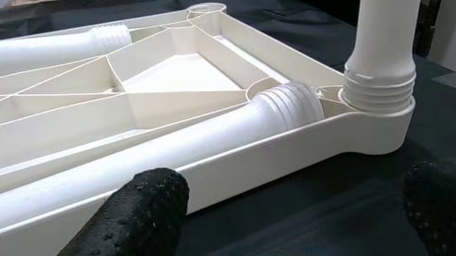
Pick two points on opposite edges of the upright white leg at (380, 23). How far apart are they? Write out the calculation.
True span ≈ 3.7 cm
Edges: (357, 21), (415, 27)
Span in pixels = √((415 − 357)² + (27 − 21)²) = 58 px
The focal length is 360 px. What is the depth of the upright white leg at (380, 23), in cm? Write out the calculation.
Depth = focal length × true span ÷ span in pixels = 360 × 3.7 ÷ 58 = 23.0 cm
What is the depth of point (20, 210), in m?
0.171
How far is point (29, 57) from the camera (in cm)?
33.5
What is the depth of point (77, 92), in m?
0.318
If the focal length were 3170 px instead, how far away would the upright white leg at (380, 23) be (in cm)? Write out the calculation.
Depth = focal length × true span ÷ span in pixels = 3170 × 3.7 ÷ 58 = 202.2 cm
